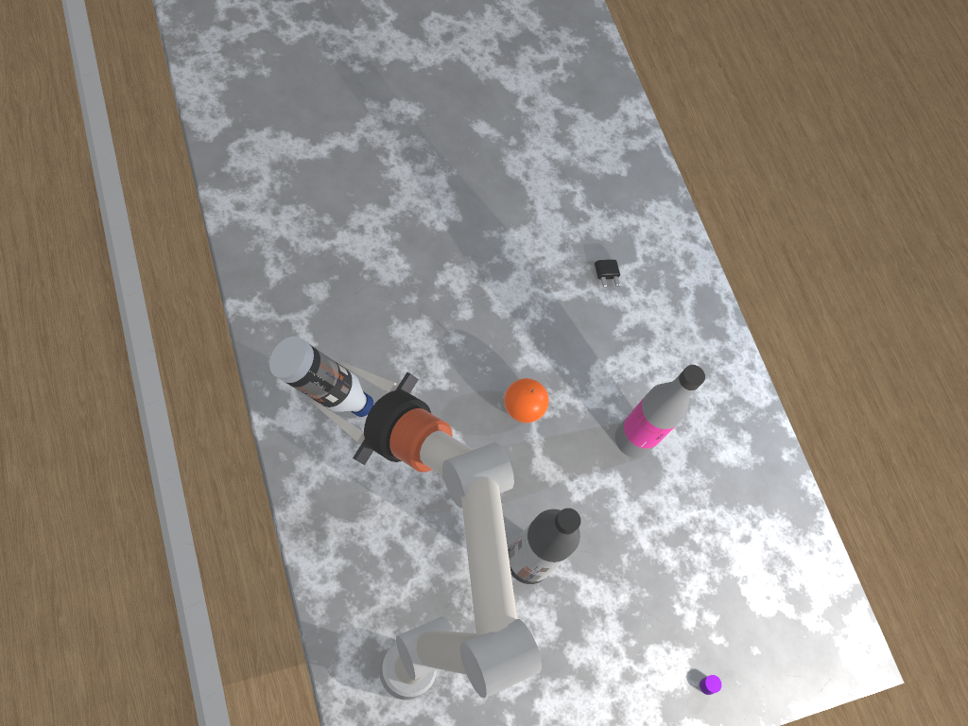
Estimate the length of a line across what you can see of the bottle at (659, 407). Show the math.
True size ≈ 5.7 cm
Endpoints: (646, 395), (676, 424)
Size in pixels = √((676 - 646)² + (424 - 395)²) = 42 px
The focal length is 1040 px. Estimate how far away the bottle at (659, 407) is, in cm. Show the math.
Depth = focal length × true size / size in pixels = 1040 × 5.7 / 42 = 141.1 cm
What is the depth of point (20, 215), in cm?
247.0
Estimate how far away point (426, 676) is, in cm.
132.2
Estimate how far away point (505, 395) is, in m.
1.523
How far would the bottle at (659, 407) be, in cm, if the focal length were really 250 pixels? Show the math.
Depth = focal length × true size / size in pixels = 250 × 5.7 / 42 = 33.9 cm
